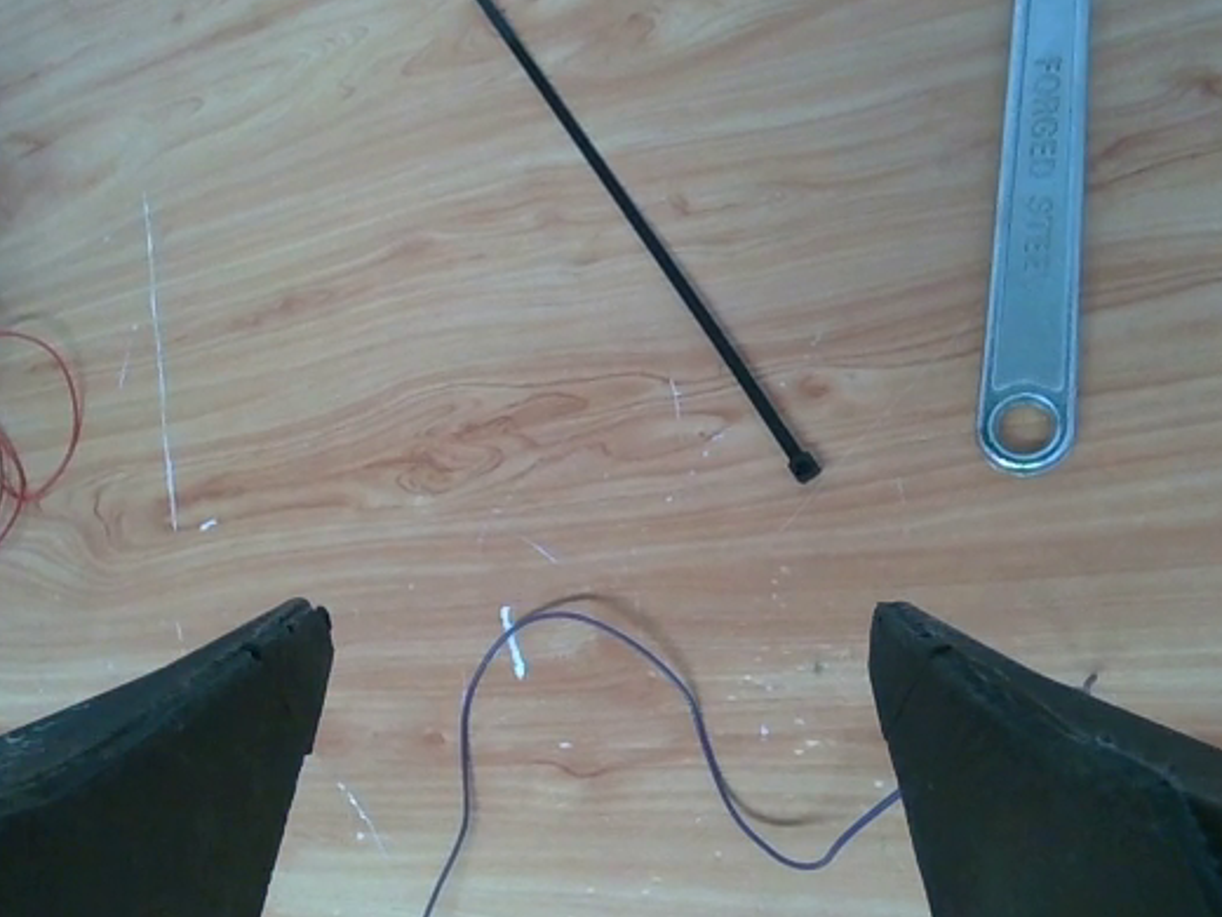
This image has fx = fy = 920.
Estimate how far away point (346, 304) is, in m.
0.378
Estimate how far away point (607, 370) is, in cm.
32.7
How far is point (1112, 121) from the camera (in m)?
0.272
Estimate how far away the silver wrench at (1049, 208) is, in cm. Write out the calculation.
Actual size ≈ 2.3 cm
Edges: (998, 207), (1082, 210)
Apparent size = √((1082 − 998)² + (210 − 207)²) = 84 px
Distance from the camera = focal length × actual size / apparent size = 920 × 2.3 / 84 = 25.2 cm
